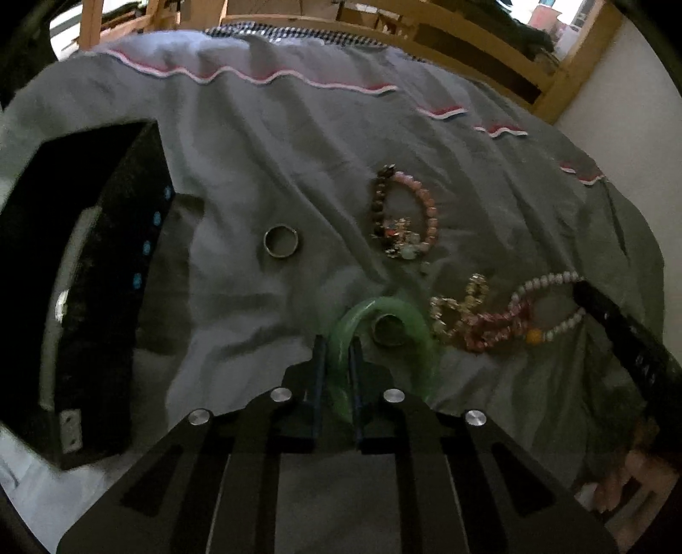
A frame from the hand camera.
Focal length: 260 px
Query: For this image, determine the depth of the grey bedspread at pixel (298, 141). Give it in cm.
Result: 18cm.
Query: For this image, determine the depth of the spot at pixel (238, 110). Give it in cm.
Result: 17cm.
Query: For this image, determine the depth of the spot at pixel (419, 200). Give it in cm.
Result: 19cm.
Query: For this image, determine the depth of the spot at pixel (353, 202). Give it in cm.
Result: 17cm.
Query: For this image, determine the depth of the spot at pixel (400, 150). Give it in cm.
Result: 20cm.
